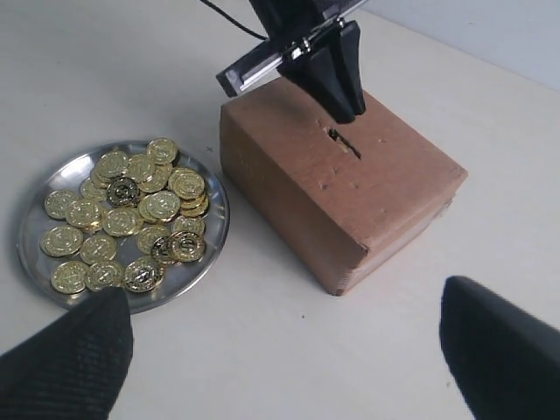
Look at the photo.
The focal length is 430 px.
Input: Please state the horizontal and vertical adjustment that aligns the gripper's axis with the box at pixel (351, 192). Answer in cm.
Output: The gripper should go 6.2 centimetres to the right and 5.1 centimetres down.
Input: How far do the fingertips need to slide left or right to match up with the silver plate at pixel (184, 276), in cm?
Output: Around 8.9 centimetres to the left.
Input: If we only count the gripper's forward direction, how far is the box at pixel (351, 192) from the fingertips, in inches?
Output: It's 9.2 inches.
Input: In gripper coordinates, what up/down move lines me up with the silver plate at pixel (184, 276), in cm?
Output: It's 14.5 centimetres down.
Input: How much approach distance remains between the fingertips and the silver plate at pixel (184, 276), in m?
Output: 0.260 metres or so.
